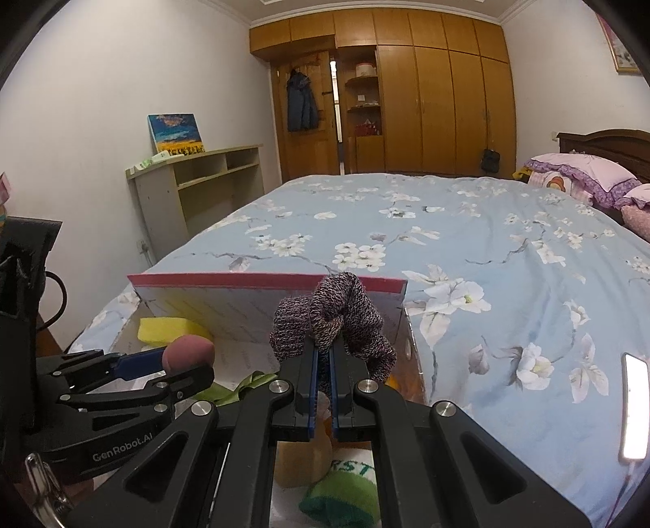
- Is a purple knit sock in the frame? Return JSON.
- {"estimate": true}
- Camera-to-point at column 425, row 85 range? In centimeters, please. Return JSON.
- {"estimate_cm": 197.5}
- the point at column 215, row 225 vs the point at column 421, row 159, which is further away
Return JSON.
- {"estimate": "point at column 421, row 159"}
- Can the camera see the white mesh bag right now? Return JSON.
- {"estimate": false}
